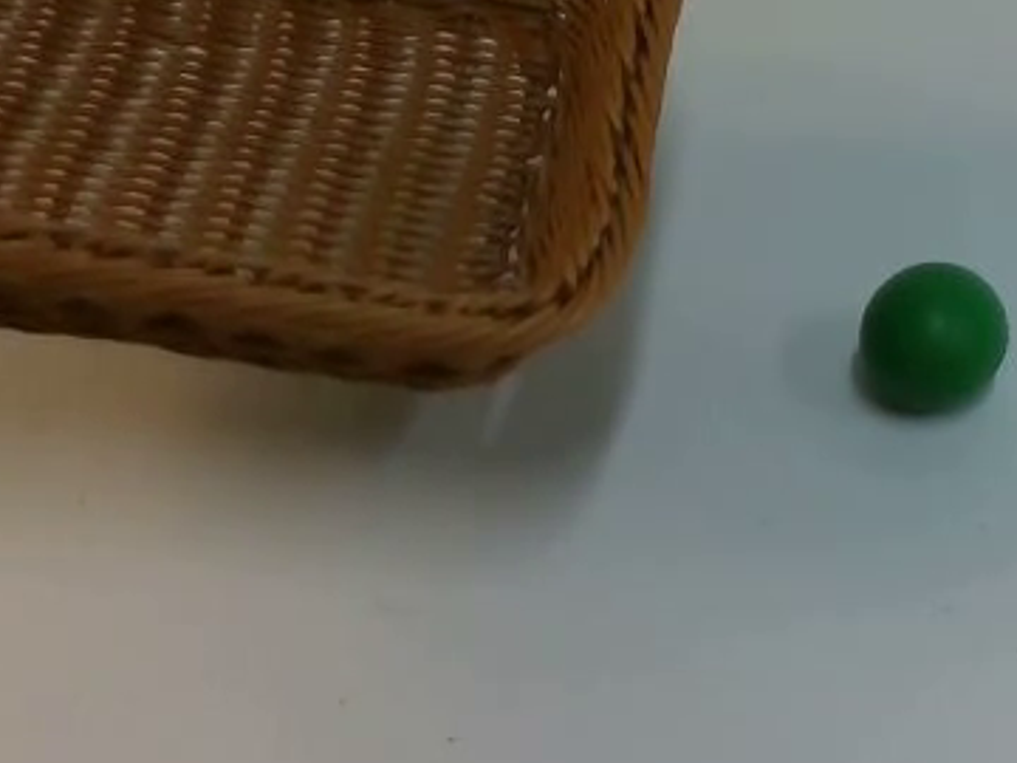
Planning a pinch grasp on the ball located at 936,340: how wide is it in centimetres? 4.4 centimeters
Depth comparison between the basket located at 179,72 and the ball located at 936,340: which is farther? the basket
